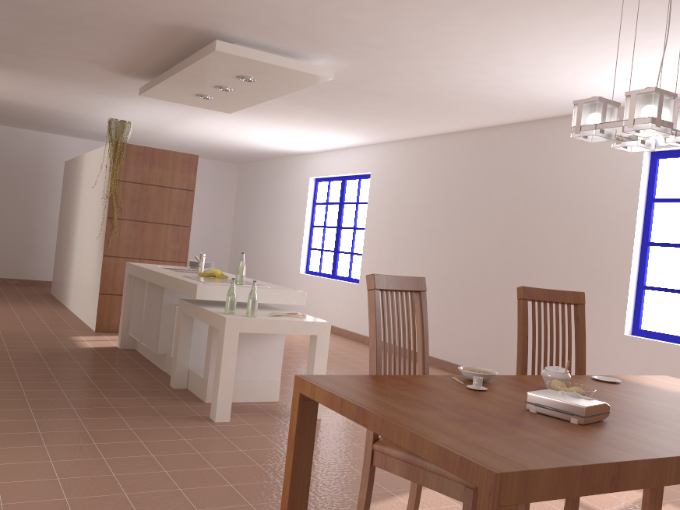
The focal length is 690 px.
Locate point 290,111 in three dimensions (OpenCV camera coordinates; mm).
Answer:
(-518, -1490, 7177)

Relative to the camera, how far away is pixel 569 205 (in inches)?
232

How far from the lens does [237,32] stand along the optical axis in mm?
4594

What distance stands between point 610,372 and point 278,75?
135 inches

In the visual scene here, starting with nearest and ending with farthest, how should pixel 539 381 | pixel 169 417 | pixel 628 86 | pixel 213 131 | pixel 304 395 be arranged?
pixel 304 395
pixel 539 381
pixel 169 417
pixel 628 86
pixel 213 131

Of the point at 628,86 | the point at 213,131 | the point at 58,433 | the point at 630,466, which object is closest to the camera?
the point at 630,466

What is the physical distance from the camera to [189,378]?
5.03 metres

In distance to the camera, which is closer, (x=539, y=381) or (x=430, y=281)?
(x=539, y=381)

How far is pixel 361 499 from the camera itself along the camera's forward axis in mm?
2424

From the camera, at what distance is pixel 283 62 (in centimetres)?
482

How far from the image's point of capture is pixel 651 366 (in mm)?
5082

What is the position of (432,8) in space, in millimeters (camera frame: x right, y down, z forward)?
(507, -1349, 3764)

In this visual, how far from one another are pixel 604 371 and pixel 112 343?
14.5ft

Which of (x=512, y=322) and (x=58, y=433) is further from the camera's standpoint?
(x=512, y=322)

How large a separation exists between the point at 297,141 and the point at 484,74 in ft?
14.9

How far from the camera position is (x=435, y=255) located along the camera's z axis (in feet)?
24.5

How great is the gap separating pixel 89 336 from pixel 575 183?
4819mm

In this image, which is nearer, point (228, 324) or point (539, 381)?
point (539, 381)

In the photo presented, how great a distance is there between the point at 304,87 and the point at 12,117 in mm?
6262

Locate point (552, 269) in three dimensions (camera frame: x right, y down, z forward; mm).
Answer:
(1849, 122, 5993)

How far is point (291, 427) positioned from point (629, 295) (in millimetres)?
4000

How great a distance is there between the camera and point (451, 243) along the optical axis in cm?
723

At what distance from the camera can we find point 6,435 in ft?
11.7
